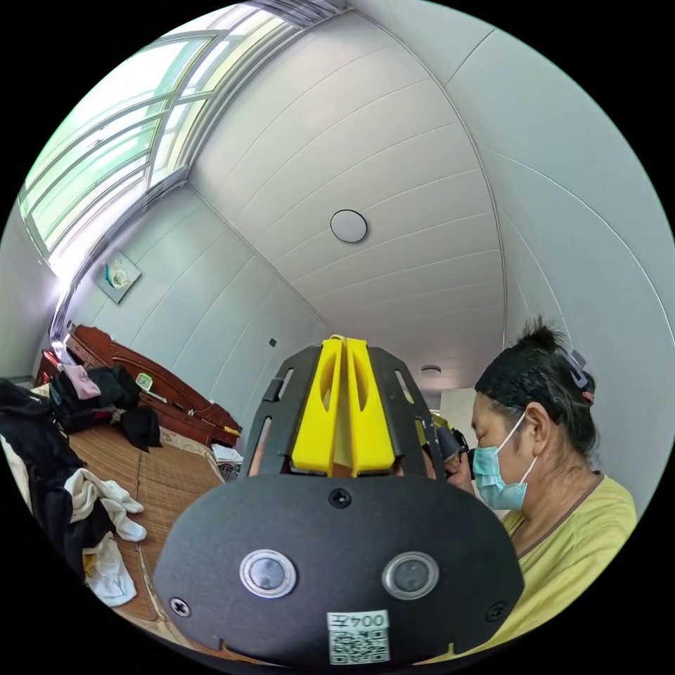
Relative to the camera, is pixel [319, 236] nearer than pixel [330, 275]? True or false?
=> True.
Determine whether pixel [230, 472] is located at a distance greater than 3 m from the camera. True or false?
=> False.
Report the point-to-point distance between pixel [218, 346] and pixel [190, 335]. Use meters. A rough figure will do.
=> 0.4 m.
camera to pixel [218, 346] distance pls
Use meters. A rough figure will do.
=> 2.3 m.
